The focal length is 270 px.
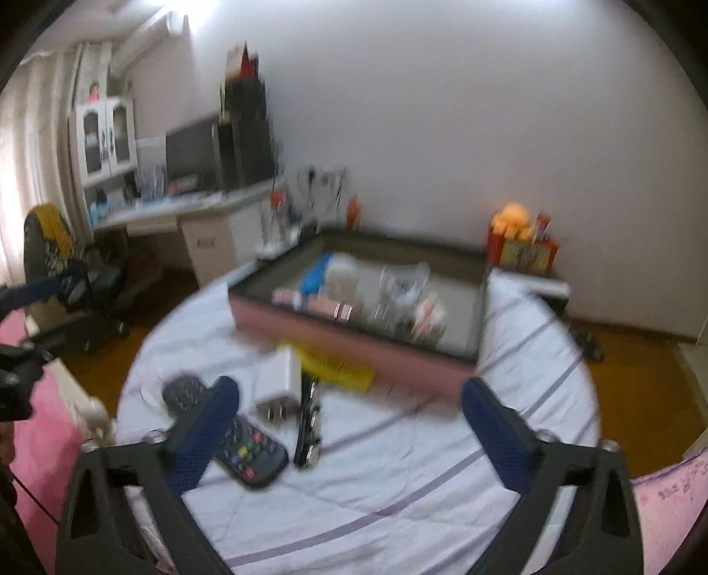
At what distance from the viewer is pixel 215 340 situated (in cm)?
30.4

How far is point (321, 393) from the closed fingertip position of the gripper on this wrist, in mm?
124

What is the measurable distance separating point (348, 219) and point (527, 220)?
0.864 meters

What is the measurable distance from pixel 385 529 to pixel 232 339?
26.1 cm

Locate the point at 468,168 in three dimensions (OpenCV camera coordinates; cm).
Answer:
(58.1, -65.3, 111.5)

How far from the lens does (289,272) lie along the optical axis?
40.2 centimetres

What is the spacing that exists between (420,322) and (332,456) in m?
0.142

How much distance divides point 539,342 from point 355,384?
0.760ft

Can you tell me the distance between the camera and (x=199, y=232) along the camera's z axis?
106.3cm

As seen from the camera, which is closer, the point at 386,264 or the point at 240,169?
the point at 386,264

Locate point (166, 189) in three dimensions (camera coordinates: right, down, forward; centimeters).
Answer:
(-135.6, -85.1, 157.5)

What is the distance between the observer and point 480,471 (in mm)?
161

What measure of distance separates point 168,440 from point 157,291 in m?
2.378

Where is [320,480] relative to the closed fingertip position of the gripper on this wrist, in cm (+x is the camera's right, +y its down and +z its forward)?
(-2.2, 9.3, 4.0)

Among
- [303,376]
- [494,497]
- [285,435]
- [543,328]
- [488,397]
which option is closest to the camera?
[488,397]

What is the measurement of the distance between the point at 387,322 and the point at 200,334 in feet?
0.775

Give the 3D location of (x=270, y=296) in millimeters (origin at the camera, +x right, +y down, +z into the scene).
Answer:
(-109, -10, 369)

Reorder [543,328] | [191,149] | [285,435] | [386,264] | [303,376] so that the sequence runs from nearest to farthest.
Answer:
[285,435]
[303,376]
[543,328]
[386,264]
[191,149]

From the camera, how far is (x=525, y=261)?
3.482 feet

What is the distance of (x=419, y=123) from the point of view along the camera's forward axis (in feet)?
3.487

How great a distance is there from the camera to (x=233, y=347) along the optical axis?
294mm

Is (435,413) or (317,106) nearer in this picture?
(435,413)

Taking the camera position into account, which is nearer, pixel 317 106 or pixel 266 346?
pixel 266 346

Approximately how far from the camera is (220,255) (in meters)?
1.112

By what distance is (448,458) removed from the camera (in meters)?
0.176

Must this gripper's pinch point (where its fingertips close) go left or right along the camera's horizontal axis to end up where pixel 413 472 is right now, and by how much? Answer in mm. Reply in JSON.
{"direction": "right", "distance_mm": 47}

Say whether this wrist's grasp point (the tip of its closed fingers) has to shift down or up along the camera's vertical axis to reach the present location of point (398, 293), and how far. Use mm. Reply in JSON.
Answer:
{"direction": "up", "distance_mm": 47}
